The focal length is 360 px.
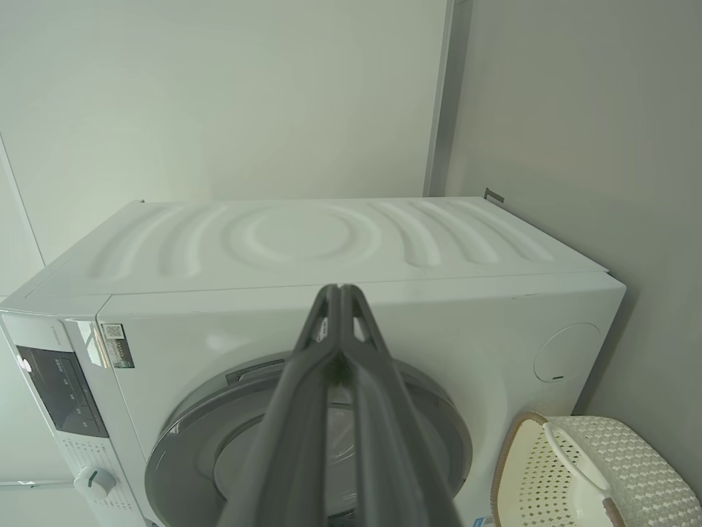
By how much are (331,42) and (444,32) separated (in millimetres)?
297

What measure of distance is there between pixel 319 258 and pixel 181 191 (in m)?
0.585

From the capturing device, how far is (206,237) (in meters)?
0.607

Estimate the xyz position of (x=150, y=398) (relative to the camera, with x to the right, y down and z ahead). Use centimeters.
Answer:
(-26.6, 17.8, 44.3)

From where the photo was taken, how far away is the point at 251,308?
425 mm

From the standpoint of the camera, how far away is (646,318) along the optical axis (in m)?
0.511

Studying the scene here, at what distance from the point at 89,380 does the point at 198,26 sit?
796 millimetres

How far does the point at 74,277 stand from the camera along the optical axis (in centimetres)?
46.1

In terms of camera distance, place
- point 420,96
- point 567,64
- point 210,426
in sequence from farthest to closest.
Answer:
point 420,96
point 567,64
point 210,426

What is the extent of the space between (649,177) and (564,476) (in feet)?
1.592

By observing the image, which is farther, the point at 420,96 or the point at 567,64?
the point at 420,96

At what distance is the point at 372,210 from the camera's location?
2.516 ft

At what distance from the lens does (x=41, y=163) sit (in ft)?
2.733

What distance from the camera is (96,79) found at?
0.805 m

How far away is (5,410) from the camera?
99.6 cm

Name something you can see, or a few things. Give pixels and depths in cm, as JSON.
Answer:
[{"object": "machine", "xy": [298, 241], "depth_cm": 60.9}]

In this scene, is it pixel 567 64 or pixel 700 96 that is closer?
pixel 700 96

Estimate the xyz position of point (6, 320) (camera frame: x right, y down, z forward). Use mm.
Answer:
(-402, 65, 378)
